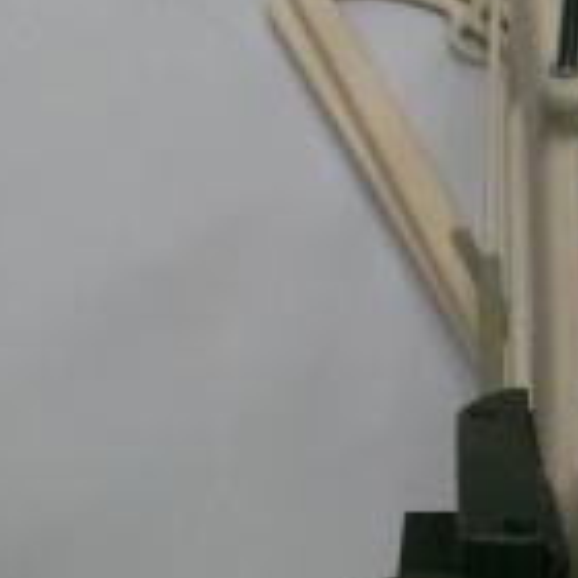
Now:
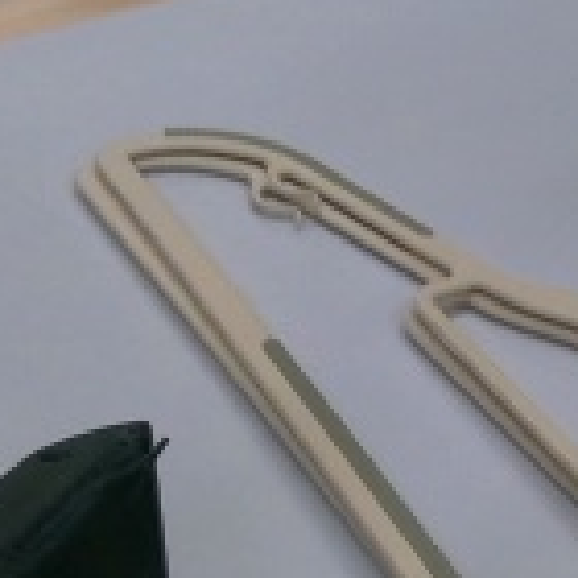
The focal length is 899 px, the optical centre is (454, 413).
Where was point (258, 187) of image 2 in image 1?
[457, 25]
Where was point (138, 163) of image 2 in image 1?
out of view
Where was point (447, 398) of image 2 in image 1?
out of view
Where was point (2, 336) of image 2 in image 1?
[190, 189]
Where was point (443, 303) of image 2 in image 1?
out of view
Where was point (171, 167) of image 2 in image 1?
out of view
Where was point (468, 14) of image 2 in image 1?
out of view
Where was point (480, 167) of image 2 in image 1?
out of view
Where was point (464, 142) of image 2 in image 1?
out of view
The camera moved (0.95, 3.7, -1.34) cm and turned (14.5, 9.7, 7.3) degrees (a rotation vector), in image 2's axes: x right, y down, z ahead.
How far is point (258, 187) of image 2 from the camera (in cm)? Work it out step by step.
Same point in image 1: (457, 25)
Lens distortion: small
With the camera's turn undone = (457, 25) rotated by (-14.5, -9.7, -7.3) degrees = (275, 281)
Shift in y = 281 - 187 = 94 px
Pixels from centre = 281 - 413 = -132 px
Depth = (focal length * move down - pixels from centre * move ahead) / shift = (899 * 3.7 - (-132) * (-1.34)) / 94 = (3326.3 - 176.88) / 94 = 3149.42 / 94 = 33.5 cm
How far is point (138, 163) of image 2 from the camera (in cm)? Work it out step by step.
Same point in image 1: out of view, so can't triangulate
Depth by eye ≈ 34.0 cm
